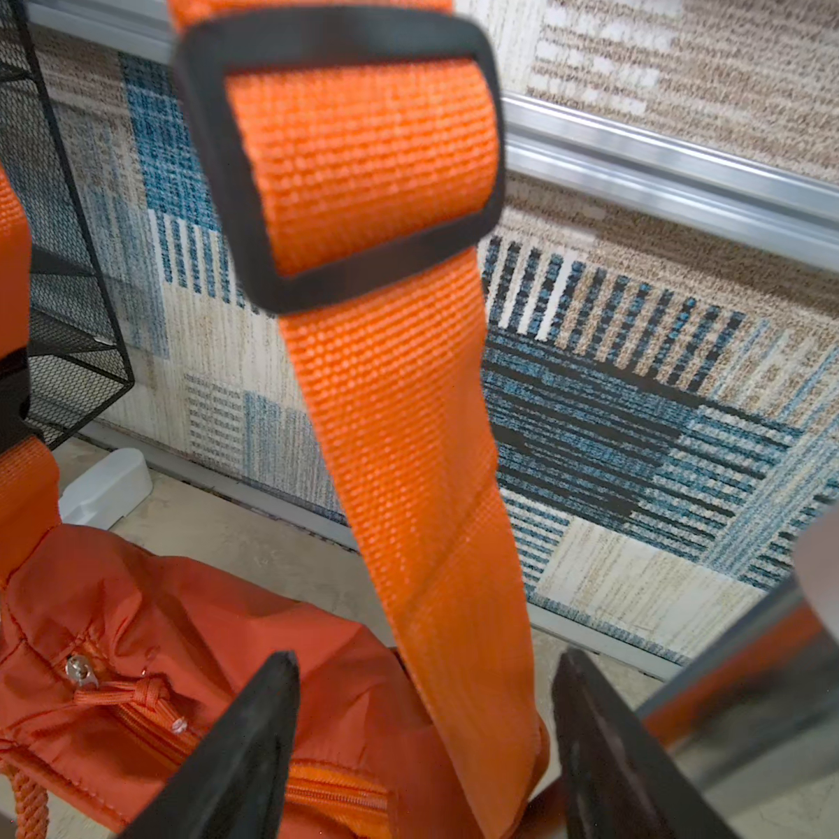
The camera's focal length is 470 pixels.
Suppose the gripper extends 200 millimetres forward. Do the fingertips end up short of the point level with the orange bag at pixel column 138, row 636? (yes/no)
No.
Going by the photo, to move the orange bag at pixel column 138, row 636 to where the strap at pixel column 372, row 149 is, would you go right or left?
Right.
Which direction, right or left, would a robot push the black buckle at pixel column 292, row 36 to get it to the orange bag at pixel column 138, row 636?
Left.
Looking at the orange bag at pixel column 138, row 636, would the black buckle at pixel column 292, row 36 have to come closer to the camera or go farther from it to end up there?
Farther.
